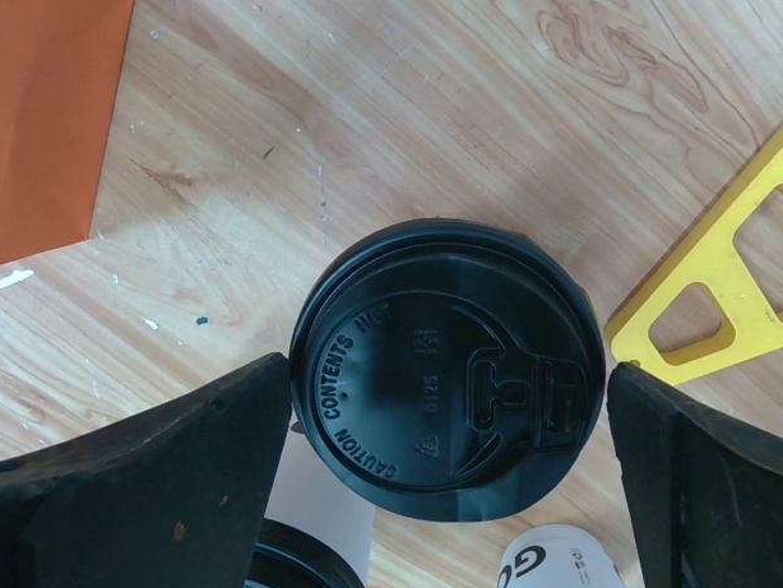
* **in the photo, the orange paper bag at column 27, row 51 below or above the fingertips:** above
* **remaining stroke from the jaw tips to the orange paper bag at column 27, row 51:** 0.097 metres
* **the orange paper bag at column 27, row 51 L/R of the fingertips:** left
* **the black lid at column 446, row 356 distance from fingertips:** 0.009 metres
